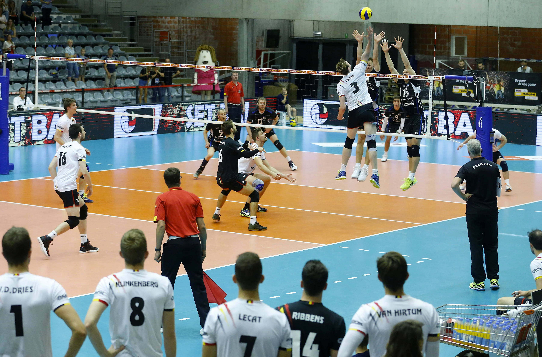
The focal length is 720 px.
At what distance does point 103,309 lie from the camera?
199 inches

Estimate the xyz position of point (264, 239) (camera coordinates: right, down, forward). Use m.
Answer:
(-0.11, 1.03, 12.34)

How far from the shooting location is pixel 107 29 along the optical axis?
31.3 m

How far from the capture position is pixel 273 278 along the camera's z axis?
1005 centimetres

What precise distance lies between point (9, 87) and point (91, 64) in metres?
9.75

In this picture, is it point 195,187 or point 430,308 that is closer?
point 430,308

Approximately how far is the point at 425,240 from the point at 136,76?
1994 cm

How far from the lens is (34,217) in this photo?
13.4 m

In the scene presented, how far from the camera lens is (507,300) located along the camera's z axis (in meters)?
7.47

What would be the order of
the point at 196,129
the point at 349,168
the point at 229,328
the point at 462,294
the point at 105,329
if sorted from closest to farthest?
the point at 229,328
the point at 105,329
the point at 462,294
the point at 349,168
the point at 196,129

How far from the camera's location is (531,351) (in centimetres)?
623

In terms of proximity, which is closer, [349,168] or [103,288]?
[103,288]

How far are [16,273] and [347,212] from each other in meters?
10.3

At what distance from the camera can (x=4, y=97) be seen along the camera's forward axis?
17.3 m

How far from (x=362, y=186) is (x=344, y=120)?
10633 millimetres

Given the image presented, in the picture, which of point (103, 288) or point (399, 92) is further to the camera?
point (399, 92)

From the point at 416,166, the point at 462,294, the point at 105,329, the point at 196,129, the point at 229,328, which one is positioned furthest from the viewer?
the point at 196,129

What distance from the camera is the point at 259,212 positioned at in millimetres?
14456

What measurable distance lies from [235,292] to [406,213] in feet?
19.5

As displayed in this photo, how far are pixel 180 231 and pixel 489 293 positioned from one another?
4.47 metres

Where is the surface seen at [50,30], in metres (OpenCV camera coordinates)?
(-8.68, -5.82, 28.35)

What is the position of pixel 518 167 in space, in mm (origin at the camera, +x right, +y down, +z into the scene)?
(6864, -314, 20136)

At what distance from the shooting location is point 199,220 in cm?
779
